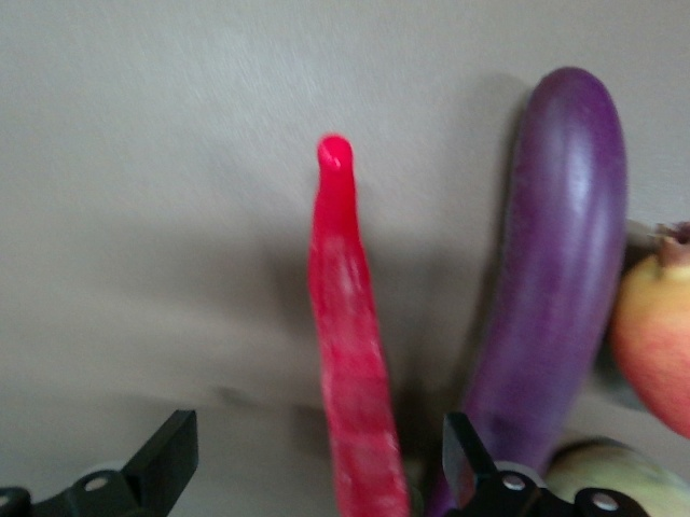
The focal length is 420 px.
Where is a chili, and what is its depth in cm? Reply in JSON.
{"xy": [350, 346], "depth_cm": 16.2}
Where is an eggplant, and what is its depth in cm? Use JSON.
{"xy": [556, 279], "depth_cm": 12.9}
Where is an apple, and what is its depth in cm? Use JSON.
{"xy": [653, 346], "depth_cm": 12.7}
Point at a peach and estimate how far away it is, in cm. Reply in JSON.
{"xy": [613, 474], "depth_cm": 17.5}
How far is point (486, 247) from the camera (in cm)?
16.5
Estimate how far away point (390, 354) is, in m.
0.17
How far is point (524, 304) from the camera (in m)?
0.13
